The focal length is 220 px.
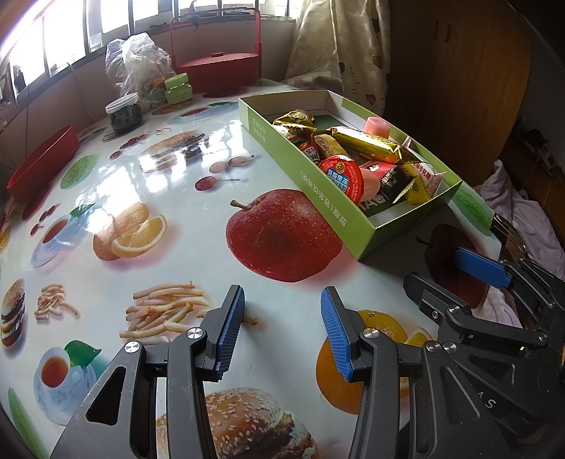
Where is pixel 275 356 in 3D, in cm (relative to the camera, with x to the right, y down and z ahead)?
(-0.3, 6.6, 10.8)

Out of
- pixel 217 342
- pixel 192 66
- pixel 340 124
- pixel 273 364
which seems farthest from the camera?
pixel 192 66

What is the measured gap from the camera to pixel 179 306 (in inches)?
4.81

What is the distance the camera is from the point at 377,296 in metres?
0.130

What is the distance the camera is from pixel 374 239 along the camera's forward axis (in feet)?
0.415

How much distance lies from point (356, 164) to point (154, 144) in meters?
0.262

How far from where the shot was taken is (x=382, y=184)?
0.552ft

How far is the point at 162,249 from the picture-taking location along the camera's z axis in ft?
0.481

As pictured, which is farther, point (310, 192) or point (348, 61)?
point (348, 61)

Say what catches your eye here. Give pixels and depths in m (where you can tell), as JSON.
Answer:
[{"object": "red bowl", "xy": [42, 159]}, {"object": "table", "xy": [198, 247], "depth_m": 0.149}, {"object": "plastic bag", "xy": [136, 69]}, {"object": "dark jar", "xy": [125, 113], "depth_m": 0.273}, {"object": "red lidded basket", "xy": [217, 69], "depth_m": 0.357}]

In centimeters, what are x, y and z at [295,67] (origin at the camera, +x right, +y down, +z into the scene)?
(5.3, -62.2, 61.9)

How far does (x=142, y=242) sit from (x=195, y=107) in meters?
0.305

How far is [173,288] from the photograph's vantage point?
0.423 feet

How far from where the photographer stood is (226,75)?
1.237 ft

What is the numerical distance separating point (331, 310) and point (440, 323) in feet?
0.215

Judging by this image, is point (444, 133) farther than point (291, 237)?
Yes

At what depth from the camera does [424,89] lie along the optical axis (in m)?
0.580

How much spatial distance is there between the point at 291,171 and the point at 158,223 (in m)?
0.124
